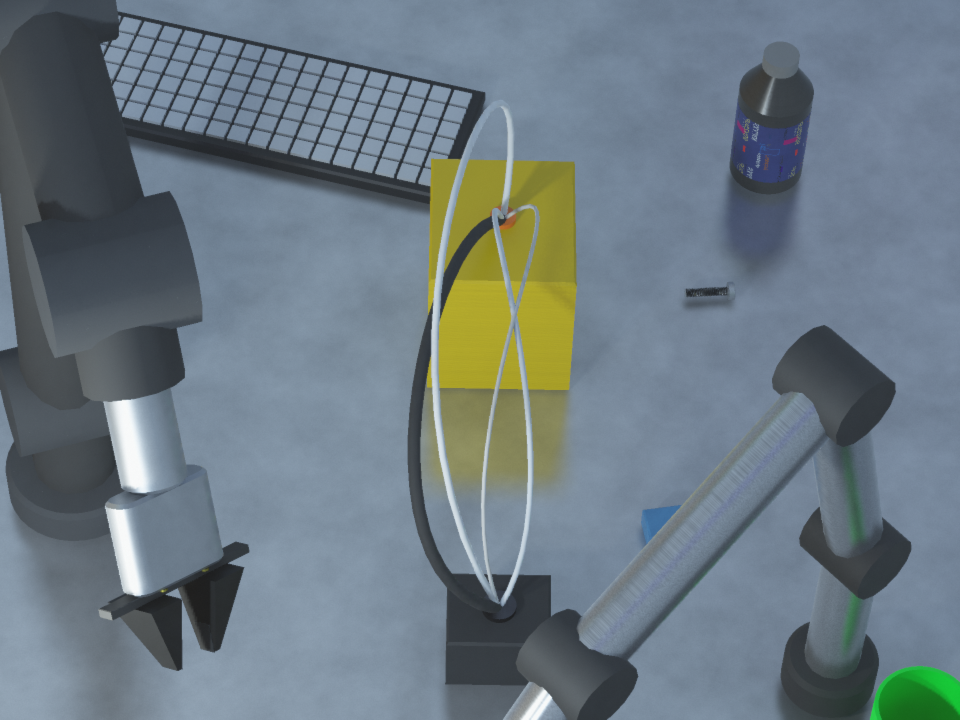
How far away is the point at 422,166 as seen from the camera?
261.7cm

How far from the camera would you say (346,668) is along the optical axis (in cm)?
231.9

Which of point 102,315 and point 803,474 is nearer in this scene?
point 102,315

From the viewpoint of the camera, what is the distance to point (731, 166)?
8.639ft

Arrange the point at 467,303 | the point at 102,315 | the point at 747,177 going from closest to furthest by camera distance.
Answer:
the point at 102,315 < the point at 467,303 < the point at 747,177

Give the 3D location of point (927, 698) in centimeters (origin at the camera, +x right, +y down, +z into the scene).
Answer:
(32.7, 24.7, 224.0)

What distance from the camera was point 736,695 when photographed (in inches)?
91.01

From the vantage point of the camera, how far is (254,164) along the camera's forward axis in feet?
8.628

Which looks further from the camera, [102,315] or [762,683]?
[762,683]

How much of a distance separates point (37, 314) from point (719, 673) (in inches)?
23.02

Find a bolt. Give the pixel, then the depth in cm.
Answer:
[712,291], 254.3 cm

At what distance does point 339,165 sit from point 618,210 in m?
0.241

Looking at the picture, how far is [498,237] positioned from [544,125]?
42.9 centimetres

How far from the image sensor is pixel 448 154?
262.4 cm

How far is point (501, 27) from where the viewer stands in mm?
2741

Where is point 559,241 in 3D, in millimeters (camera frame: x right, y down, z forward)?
(62, -93, 2407)

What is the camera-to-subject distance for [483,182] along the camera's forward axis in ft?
8.018

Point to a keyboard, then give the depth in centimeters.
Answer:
(286,107), 265.5 centimeters

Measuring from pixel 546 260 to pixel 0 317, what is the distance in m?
0.466
